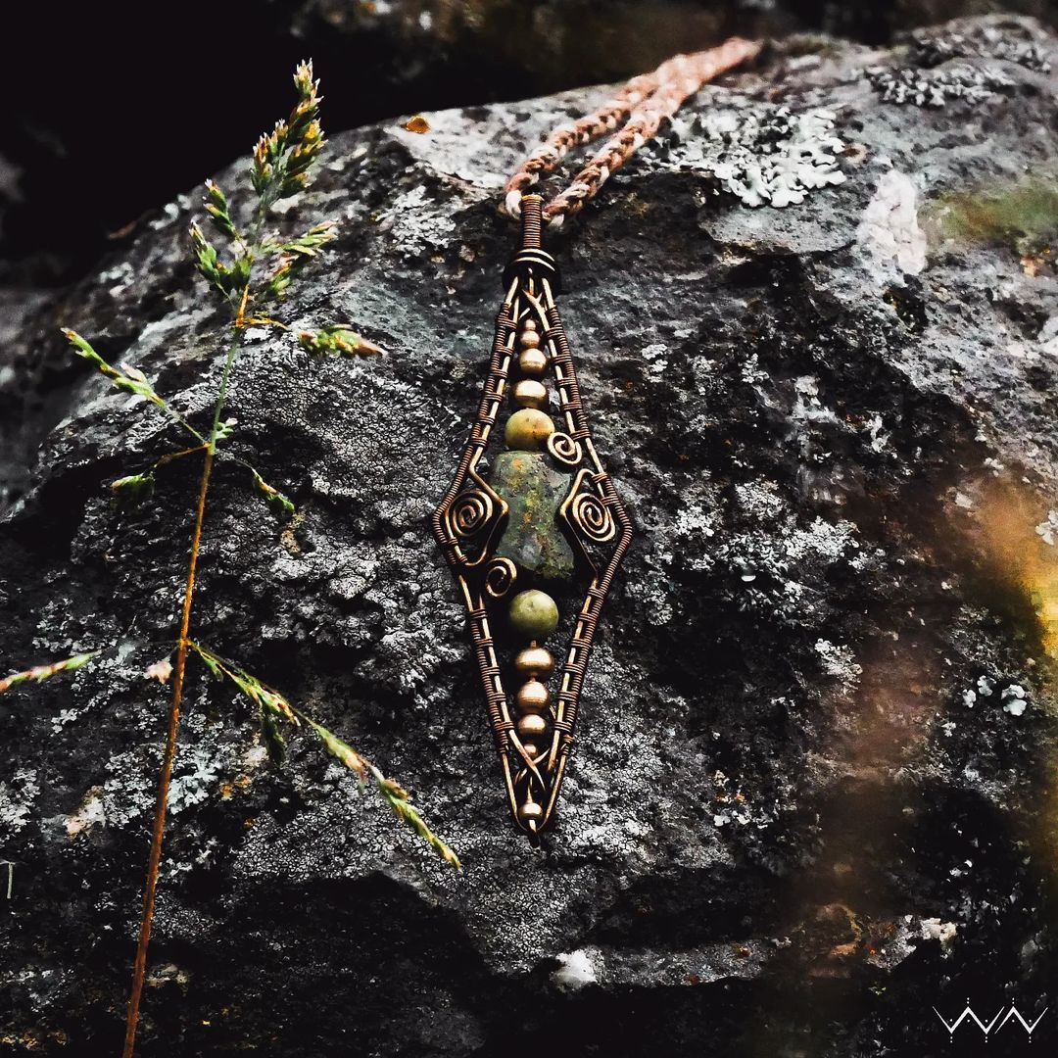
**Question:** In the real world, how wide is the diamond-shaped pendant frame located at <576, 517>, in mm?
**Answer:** around 26 mm

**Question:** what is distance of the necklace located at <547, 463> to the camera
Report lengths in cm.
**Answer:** around 19.7 cm

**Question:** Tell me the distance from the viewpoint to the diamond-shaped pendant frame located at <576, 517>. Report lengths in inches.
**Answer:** around 7.6 in

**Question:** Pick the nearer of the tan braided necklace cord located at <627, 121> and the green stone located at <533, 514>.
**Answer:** the green stone

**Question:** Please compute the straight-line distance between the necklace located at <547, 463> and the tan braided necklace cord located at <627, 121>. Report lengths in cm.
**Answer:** around 6.3 cm

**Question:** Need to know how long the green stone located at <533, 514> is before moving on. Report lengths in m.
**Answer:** around 0.017 m

